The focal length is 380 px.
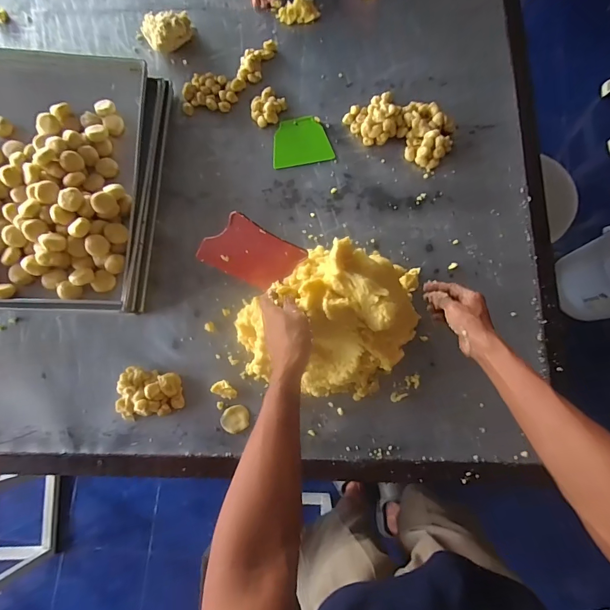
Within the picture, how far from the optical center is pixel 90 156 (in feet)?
2.352

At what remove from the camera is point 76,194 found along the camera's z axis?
65.9cm

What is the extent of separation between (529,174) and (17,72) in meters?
1.031

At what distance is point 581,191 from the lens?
1.775 m

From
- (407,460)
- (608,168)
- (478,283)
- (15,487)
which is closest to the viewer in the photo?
(407,460)

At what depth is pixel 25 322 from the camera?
2.405 feet

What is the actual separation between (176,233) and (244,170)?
0.627ft

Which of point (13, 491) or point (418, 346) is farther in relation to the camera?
point (13, 491)

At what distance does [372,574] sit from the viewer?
0.563 metres

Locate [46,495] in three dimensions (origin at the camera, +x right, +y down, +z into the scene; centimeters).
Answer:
(-87.9, 64.9, 128.1)

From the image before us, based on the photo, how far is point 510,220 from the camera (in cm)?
75.6

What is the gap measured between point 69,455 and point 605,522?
2.521 feet

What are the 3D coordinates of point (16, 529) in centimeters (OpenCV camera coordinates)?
(-96.0, 74.9, 125.2)

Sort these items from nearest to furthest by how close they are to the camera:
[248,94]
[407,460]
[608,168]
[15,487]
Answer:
[407,460]
[248,94]
[15,487]
[608,168]

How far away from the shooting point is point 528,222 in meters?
0.745

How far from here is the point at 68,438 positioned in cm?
68.7

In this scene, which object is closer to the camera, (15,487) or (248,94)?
(248,94)

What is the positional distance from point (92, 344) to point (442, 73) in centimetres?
92.3

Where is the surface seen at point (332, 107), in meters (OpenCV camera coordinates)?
(0.059, -0.423, 0.806)

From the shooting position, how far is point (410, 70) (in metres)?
0.824

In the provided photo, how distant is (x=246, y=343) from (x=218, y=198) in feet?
0.991

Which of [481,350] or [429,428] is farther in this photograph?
[429,428]

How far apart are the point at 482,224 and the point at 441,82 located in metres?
0.339
